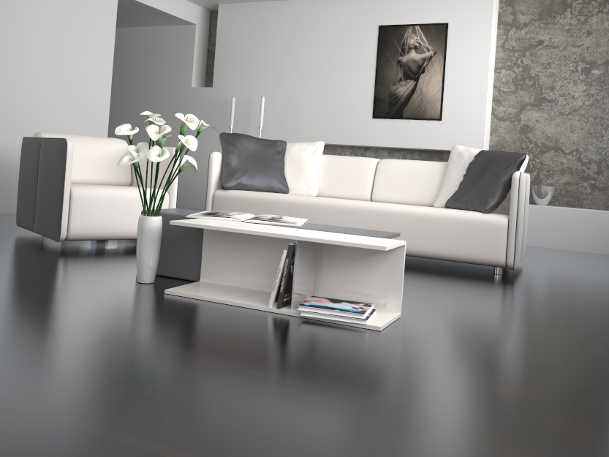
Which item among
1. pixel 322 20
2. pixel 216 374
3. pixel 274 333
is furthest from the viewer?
pixel 322 20

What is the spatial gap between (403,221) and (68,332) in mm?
2592

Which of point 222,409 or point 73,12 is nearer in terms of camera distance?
point 222,409

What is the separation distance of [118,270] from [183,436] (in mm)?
2000

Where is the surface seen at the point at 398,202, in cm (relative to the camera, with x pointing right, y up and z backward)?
(70, 19, -485)

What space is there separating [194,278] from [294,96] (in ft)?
14.6

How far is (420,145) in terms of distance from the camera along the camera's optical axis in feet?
21.7

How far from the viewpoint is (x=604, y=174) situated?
6161 millimetres

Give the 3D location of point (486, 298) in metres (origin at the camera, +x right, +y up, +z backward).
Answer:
(0.91, -0.35, -3.28)

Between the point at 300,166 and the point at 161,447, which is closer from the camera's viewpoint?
the point at 161,447

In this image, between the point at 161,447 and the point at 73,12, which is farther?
the point at 73,12

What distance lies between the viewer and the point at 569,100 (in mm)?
6243

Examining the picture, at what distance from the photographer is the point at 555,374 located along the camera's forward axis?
6.81 ft

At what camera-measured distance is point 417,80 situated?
658 cm

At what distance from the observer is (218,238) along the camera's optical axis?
3026mm

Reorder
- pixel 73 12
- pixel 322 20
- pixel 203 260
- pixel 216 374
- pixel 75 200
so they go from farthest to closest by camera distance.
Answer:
pixel 322 20 > pixel 73 12 > pixel 75 200 > pixel 203 260 > pixel 216 374

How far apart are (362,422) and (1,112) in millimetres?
4934

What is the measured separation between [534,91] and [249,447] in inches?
230

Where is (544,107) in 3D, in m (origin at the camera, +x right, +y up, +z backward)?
(2.39, 1.20, -6.34)

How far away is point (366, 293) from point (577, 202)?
4284 millimetres

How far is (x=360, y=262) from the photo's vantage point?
9.05 ft

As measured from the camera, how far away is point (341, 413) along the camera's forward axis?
63.4 inches

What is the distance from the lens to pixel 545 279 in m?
4.08
